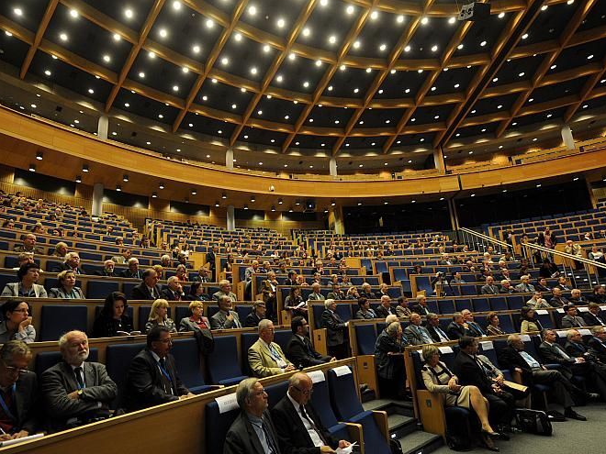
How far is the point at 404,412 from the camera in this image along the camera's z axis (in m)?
3.39

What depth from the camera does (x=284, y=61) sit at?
1256 cm

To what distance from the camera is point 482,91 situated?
46.8 ft

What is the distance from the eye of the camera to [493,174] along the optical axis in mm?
14930

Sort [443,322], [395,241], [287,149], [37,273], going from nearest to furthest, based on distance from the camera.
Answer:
[37,273] → [443,322] → [395,241] → [287,149]

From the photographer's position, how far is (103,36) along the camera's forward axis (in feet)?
33.2

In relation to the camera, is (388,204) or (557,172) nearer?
(557,172)

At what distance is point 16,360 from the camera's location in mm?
1588

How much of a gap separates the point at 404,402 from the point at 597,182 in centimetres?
1612

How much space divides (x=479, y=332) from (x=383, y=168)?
567 inches

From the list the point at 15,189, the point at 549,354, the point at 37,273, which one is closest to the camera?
the point at 37,273

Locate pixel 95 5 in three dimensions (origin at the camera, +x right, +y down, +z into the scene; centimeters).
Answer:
(-548, -583, 941)

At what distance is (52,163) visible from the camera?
1039 centimetres

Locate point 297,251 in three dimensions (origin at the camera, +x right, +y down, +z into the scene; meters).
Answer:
(-0.20, 0.77, 11.61)

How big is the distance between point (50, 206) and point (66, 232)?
3.16 metres

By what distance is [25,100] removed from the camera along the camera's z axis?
10.8 metres

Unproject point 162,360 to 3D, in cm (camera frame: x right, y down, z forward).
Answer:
(-87, 83, 226)

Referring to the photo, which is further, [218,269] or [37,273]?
[218,269]

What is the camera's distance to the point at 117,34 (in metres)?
9.88

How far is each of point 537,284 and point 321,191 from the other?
882 cm

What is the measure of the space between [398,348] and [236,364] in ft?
5.48

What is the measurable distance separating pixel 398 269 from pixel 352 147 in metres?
9.70

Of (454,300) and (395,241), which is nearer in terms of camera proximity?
(454,300)
